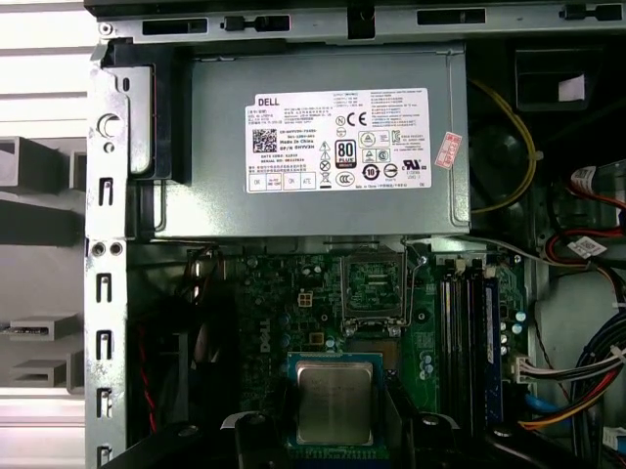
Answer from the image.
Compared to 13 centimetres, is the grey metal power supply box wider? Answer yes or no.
No.

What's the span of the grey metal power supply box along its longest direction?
11.5 centimetres.

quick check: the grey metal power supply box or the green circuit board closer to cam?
The grey metal power supply box.

